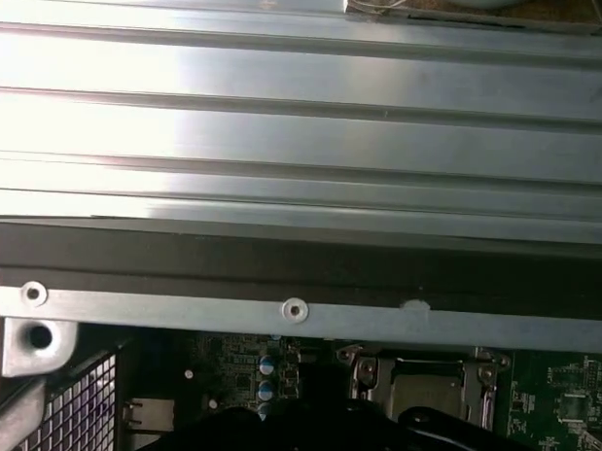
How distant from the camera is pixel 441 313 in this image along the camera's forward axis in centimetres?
7.4

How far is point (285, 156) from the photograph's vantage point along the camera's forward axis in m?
0.25

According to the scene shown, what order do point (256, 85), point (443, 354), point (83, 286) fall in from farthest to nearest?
point (256, 85) > point (443, 354) > point (83, 286)

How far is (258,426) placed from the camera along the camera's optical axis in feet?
0.33

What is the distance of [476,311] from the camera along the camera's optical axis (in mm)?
74

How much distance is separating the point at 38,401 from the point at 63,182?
7.47 inches

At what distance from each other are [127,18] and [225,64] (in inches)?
2.60

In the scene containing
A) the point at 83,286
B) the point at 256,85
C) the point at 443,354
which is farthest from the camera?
the point at 256,85

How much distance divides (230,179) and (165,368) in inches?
4.77

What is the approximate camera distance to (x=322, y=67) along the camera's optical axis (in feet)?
0.81

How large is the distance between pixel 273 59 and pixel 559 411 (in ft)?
0.92

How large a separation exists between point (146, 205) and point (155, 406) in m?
0.12

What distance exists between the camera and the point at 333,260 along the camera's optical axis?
7.3cm

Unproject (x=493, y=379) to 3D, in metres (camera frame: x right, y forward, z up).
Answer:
(0.113, 0.223, -0.091)

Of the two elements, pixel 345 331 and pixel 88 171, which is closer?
pixel 345 331

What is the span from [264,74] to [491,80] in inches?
5.81

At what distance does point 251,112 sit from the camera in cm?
24.8

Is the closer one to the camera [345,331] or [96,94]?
[345,331]

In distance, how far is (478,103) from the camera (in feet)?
0.82

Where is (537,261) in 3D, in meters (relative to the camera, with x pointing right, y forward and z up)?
(0.046, 0.074, -0.007)

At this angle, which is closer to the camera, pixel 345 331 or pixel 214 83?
pixel 345 331

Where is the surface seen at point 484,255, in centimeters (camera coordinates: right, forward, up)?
(3.6, 7.4, -0.6)

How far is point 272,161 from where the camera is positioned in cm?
25.0
